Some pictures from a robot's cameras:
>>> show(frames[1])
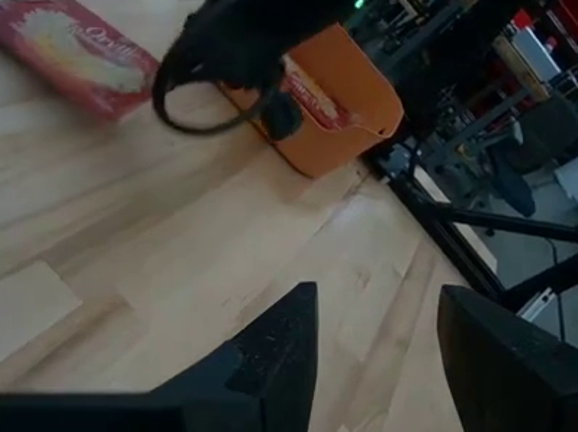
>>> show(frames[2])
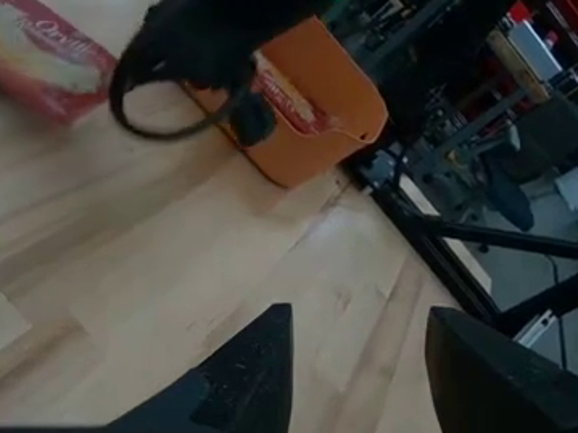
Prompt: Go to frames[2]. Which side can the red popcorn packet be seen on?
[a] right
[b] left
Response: [b]

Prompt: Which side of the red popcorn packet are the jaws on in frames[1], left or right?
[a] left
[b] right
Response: [b]

